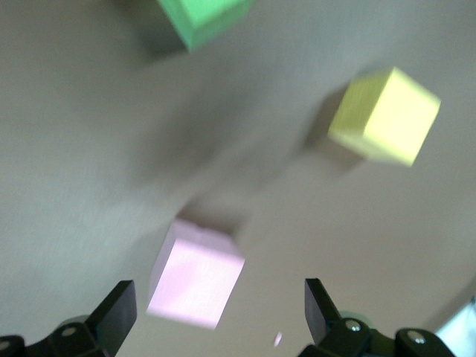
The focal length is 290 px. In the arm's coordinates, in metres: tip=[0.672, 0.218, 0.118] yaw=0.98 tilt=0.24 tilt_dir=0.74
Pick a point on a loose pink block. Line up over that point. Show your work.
Loose pink block: at (194, 274)
Spot straight below the gripper: (198, 219)
Error right in the picture ~ -0.010 m
Error up in the picture ~ -0.025 m
Picture right, in the arm's axes = (cos(yaw), sin(yaw)) = (cos(0.98), sin(0.98)) = (0.557, 0.830)
Picture up, in the arm's axes = (-sin(yaw), cos(yaw)) = (-0.830, 0.557)
Move = error right * picture right + error up * picture up = -0.010 * (0.557, 0.830) + (-0.025) * (-0.830, 0.557) = (0.015, -0.022) m
Target = tip + move = (0.672, 0.218) + (0.015, -0.022) = (0.687, 0.196) m
Length of the move = sqrt(0.015**2 + (-0.022)**2) = 0.027 m
Lined up before the move (within 0.02 m)? 0.027 >= 0.02, so no
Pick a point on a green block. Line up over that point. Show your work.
Green block: at (204, 17)
Spot straight below the gripper: (198, 219)
Error right in the picture ~ 0.004 m
Error up in the picture ~ 0.164 m
Picture right, in the arm's axes = (cos(yaw), sin(yaw)) = (cos(0.98), sin(0.98)) = (0.557, 0.830)
Picture up, in the arm's axes = (-sin(yaw), cos(yaw)) = (-0.830, 0.557)
Move = error right * picture right + error up * picture up = 0.004 * (0.557, 0.830) + 0.164 * (-0.830, 0.557) = (-0.134, 0.095) m
Target = tip + move = (0.672, 0.218) + (-0.134, 0.095) = (0.538, 0.313) m
Length of the move = sqrt((-0.134)**2 + 0.095**2) = 0.164 m
Lined up before the move (within 0.02 m)? 0.164 >= 0.02, so no
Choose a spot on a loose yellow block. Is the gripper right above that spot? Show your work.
Loose yellow block: at (385, 117)
Spot straight below the gripper: (198, 219)
Error right in the picture ~ 0.161 m
Error up in the picture ~ 0.097 m
Picture right, in the arm's axes = (cos(yaw), sin(yaw)) = (cos(0.98), sin(0.98)) = (0.557, 0.830)
Picture up, in the arm's axes = (-sin(yaw), cos(yaw)) = (-0.830, 0.557)
Move = error right * picture right + error up * picture up = 0.161 * (0.557, 0.830) + 0.097 * (-0.830, 0.557) = (0.009, 0.188) m
Target = tip + move = (0.672, 0.218) + (0.009, 0.188) = (0.681, 0.406) m
Length of the move = sqrt(0.009**2 + 0.188**2) = 0.188 m
Lined up (within 0.02 m)? 0.188 >= 0.02, so no
